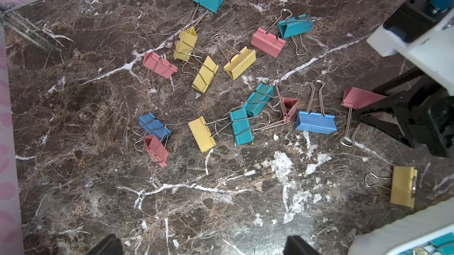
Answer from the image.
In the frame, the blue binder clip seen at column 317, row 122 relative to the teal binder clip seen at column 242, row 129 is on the right.
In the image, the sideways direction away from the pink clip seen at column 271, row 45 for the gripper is left.
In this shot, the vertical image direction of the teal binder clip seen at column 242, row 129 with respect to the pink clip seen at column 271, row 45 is down.
